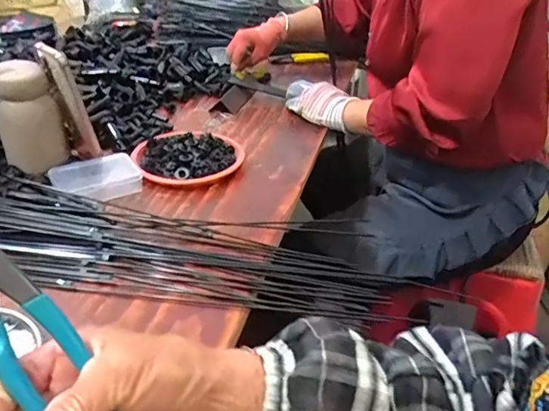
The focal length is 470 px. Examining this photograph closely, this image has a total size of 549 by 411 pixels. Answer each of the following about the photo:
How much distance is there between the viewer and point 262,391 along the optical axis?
0.273 meters

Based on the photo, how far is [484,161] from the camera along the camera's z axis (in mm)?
733

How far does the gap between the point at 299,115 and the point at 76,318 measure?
541 mm

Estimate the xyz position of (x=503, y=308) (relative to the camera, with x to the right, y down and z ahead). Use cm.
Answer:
(46.6, 21.0, 96.6)

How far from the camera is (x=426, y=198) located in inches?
32.55

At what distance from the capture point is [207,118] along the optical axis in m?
0.855

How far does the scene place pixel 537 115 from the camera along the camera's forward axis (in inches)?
30.13

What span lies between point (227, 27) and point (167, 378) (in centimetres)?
113.5

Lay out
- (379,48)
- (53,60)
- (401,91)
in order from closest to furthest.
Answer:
(53,60) → (401,91) → (379,48)

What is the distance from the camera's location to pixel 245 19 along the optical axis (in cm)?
123.3

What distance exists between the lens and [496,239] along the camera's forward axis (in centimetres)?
80.2

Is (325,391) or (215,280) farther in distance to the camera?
(215,280)

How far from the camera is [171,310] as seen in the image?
445mm

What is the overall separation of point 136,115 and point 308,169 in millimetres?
328

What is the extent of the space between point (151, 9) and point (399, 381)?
133.5 centimetres

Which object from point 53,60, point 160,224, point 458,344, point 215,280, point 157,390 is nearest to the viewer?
point 157,390

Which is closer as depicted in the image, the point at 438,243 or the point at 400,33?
the point at 400,33

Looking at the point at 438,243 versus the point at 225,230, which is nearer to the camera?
the point at 225,230

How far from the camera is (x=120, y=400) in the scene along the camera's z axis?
0.749ft

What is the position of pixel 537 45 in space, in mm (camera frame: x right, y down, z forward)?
(373, -227, 673)

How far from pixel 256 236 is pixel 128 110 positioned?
418 mm

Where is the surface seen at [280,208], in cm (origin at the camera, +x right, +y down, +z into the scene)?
(0.7, 0.4, 60.4)

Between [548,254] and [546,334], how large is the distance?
379 millimetres
